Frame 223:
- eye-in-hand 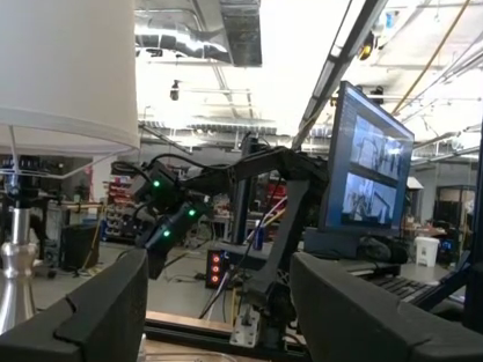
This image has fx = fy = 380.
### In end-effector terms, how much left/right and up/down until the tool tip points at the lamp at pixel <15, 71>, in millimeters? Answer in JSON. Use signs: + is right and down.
{"right_mm": -168, "down_mm": -51}

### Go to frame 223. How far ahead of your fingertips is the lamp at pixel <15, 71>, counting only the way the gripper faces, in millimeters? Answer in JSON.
{"answer_mm": 266}

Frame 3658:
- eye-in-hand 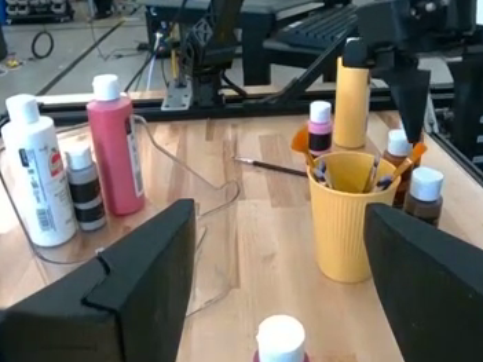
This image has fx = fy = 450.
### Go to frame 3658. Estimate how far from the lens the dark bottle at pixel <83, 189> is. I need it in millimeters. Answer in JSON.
{"answer_mm": 506}

